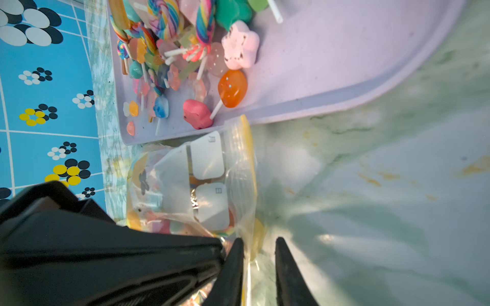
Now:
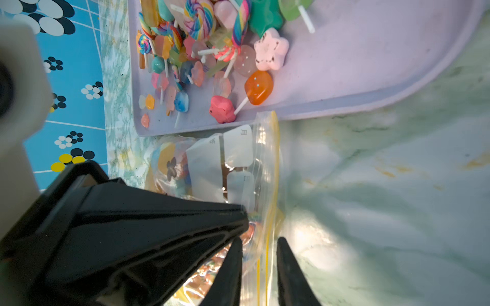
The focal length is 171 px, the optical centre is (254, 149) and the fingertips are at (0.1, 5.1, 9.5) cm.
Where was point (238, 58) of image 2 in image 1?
[209, 57]
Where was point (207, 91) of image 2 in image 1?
[184, 94]
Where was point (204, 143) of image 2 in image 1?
[174, 154]
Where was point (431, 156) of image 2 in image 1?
[422, 161]
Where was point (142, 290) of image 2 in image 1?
out of view
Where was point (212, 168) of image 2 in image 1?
[181, 181]
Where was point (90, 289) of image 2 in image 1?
out of view
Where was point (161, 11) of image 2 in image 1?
[127, 11]
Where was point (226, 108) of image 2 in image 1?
[200, 113]
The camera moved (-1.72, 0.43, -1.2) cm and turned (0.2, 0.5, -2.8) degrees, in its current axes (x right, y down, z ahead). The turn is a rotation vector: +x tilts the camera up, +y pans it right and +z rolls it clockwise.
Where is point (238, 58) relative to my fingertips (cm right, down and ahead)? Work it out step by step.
In image 1: (209, 57)
Lens distortion: small
Corrected for the turn = (209, 57) rotated by (-0.2, -0.5, 2.8) degrees = (212, 55)
Parallax in x = 212 − 238 = -26 px
Pixels from centre = 212 − 254 = -42 px
Depth = (focal length × move right − pixels from centre × move ahead) ÷ parallax = (171 × (-1.72) − (-42) × (-1.2)) ÷ (-26) = (-294.12 − 50.4) ÷ (-26) = -344.52 ÷ (-26) = 13.3 cm
Right of the camera ≈ -1.2 cm
Down from the camera ≈ -6.7 cm
From the fingertips = (right, down, depth) − fingertips = (-1.2, -6.7, 13.3) − (0.1, 5.1, 9.5) = (-1.3, -11.8, 3.8) cm
Between the fingers? no
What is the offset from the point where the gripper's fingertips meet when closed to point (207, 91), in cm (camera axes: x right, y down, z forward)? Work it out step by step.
In image 1: (184, 94)
Lens distortion: small
Corrected for the turn = (184, 94) rotated by (-0.2, -0.5, 2.8) degrees = (185, 91)
Parallax in x = 185 − 207 = -22 px
Pixels from centre = 185 − 254 = -69 px
Depth = (focal length × move right − pixels from centre × move ahead) ÷ parallax = (171 × (-1.72) − (-69) × (-1.2)) ÷ (-22) = (-294.12 − 82.8) ÷ (-22) = -376.92 ÷ (-22) = 17.1 cm
Right of the camera ≈ -4.7 cm
Down from the camera ≈ -5.5 cm
From the fingertips = (right, down, depth) − fingertips = (-4.7, -5.5, 17.1) − (0.1, 5.1, 9.5) = (-4.8, -10.6, 7.6) cm
Between the fingers? no
